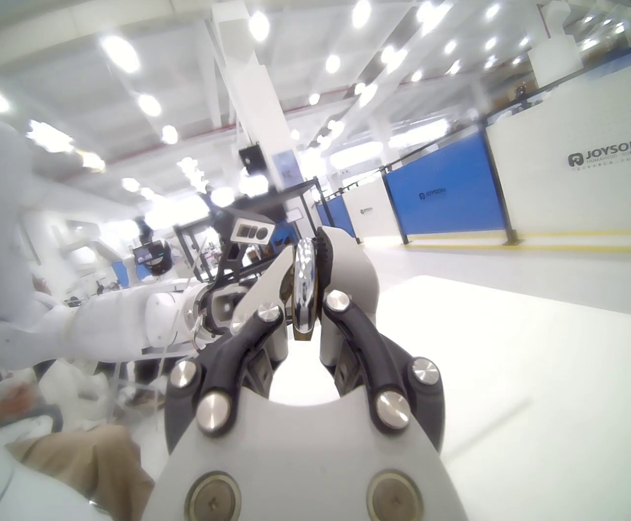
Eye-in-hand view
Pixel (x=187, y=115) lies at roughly 359.0 centimetres from the camera.
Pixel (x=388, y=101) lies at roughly 472.5 centimetres from the camera.
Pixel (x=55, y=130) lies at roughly 271.2 centimetres from the camera.
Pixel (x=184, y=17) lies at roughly 199.8 centimetres from the camera.
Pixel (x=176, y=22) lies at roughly 214.3 centimetres from the camera.
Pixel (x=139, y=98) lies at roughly 288.3 centimetres from the camera.
